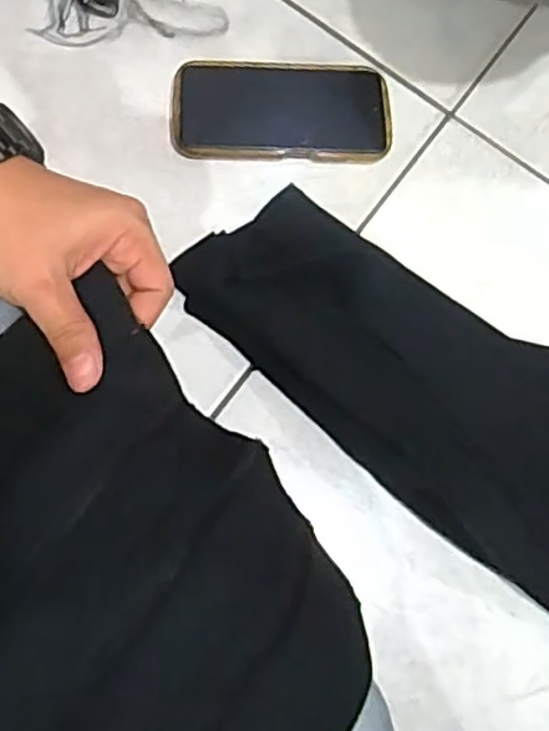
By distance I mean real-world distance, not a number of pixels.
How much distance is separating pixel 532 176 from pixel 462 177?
5.4 cm

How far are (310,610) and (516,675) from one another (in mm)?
225

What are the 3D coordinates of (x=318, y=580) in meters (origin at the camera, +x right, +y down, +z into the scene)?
(0.016, 0.084, 0.350)

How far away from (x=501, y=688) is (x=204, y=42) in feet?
1.550

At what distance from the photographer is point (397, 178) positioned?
54.8cm

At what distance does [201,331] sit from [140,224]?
0.578 ft

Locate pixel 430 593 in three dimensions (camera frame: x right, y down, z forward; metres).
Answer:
(0.092, 0.126, 0.509)

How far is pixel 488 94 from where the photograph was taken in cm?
56.5

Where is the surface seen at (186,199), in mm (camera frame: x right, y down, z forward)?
(-66, -125, 517)

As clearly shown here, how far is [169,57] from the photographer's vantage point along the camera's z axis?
52.7 centimetres

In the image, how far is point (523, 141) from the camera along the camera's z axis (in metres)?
0.565

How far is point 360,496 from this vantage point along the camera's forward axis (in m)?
0.511

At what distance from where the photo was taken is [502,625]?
51.3 centimetres

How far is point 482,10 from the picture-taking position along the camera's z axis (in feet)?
1.893

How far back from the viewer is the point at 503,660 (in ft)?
1.676

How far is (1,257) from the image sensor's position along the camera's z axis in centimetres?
32.3

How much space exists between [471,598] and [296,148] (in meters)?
0.313

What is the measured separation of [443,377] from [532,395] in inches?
2.46
